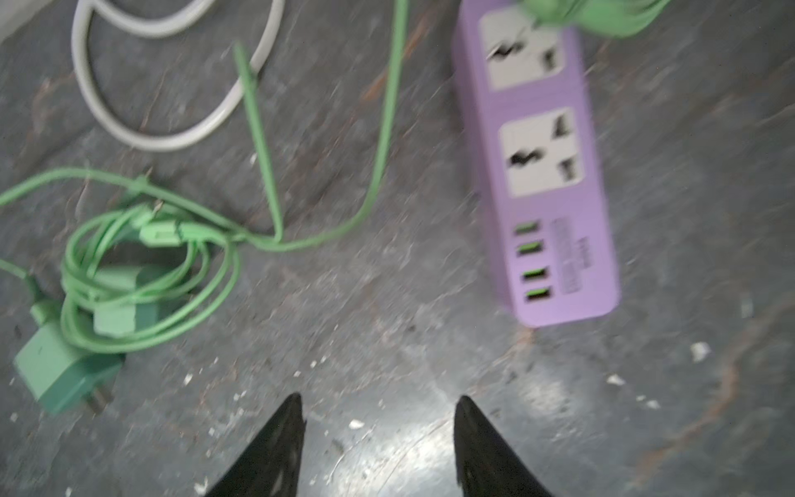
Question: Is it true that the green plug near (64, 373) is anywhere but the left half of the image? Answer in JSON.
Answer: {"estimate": "no"}

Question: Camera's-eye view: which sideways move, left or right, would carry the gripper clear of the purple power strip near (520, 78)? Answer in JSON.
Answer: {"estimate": "left"}

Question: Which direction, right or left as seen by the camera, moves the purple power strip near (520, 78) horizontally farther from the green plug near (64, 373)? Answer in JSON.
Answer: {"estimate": "right"}

